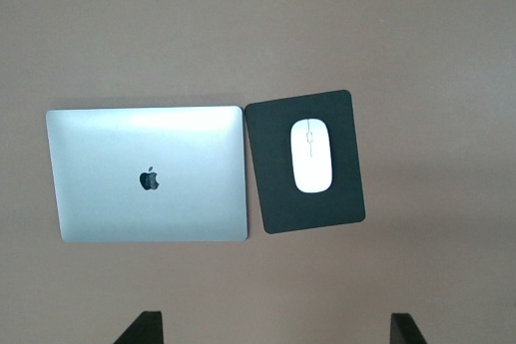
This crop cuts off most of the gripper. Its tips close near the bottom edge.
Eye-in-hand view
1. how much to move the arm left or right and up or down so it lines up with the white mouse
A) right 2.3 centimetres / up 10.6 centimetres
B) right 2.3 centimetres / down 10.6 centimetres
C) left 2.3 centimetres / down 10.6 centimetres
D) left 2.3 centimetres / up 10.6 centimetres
A
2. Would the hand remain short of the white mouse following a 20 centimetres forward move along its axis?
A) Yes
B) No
A
